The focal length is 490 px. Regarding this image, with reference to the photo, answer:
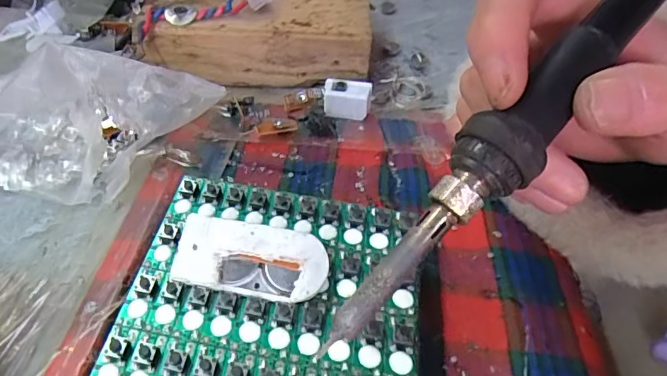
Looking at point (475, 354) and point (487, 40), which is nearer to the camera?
point (487, 40)

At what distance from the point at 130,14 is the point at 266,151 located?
0.194 meters

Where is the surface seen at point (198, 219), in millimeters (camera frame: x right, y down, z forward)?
(-48, 11, 168)

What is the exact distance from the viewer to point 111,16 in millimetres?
349

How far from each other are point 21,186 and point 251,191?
0.129 m

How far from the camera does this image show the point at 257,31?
27.9 centimetres

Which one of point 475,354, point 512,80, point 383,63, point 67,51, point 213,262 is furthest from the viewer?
point 383,63

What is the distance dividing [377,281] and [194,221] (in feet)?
0.231

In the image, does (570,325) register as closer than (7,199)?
Yes

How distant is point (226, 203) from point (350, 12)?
17.5 cm

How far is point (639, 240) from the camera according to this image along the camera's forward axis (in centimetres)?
19.6

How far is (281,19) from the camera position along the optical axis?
0.950 feet

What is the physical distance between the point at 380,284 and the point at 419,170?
0.132 metres

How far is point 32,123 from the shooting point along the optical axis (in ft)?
0.809

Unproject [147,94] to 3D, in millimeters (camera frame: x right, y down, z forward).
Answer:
(-91, -45, 225)

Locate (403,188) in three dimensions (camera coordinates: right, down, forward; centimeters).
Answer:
(3.4, 0.0, 25.0)

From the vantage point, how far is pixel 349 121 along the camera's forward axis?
11.16 inches

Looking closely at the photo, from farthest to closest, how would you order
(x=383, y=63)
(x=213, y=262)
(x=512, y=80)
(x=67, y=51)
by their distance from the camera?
(x=383, y=63)
(x=67, y=51)
(x=213, y=262)
(x=512, y=80)

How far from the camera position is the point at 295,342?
15.5 cm

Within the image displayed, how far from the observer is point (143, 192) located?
0.756 ft

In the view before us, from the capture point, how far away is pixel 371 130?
27.9 cm

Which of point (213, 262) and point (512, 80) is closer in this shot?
point (512, 80)

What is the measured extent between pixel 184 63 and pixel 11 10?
0.592 feet
